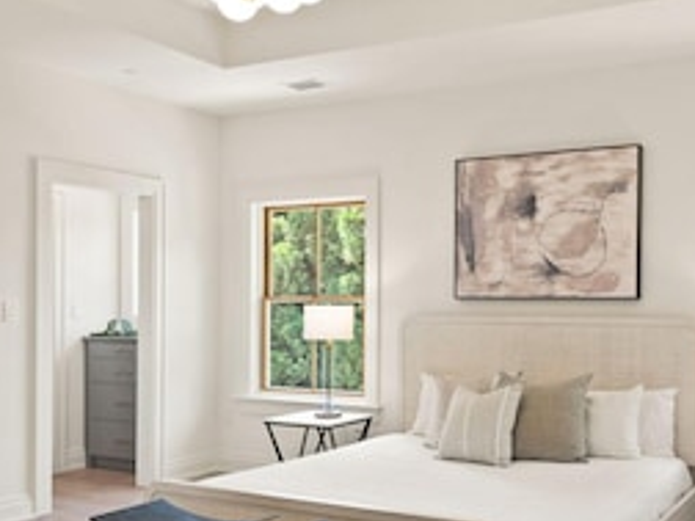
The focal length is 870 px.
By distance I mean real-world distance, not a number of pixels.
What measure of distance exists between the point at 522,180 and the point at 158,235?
2513 millimetres

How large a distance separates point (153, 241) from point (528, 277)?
8.47ft

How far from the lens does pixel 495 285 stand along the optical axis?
5255 millimetres

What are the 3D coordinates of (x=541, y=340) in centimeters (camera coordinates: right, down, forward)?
(115, 47, 498)

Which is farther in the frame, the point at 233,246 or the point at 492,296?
the point at 233,246

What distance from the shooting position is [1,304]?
5143 mm

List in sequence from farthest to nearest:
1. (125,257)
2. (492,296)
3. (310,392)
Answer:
(125,257), (310,392), (492,296)

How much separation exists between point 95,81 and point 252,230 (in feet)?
4.83

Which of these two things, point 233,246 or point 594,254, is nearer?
point 594,254

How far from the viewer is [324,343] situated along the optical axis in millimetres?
6239

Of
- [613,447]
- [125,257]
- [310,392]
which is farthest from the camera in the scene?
[125,257]

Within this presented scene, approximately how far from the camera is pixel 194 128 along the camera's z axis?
644 centimetres

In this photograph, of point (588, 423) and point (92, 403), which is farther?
point (92, 403)

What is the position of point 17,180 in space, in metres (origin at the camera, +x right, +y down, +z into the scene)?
(-1.83, -0.43, 5.26)

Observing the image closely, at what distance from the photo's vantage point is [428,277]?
5593mm

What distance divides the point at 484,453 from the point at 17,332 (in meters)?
2.79

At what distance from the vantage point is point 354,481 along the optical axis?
3.78 m

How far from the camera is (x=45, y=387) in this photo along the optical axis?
5315 millimetres

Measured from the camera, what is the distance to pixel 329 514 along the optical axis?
130 inches

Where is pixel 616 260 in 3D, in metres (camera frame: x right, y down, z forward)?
(1.55, 0.00, 4.83)

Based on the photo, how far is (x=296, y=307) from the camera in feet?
21.1

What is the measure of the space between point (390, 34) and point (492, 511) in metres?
2.61

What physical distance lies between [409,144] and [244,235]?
4.99 feet
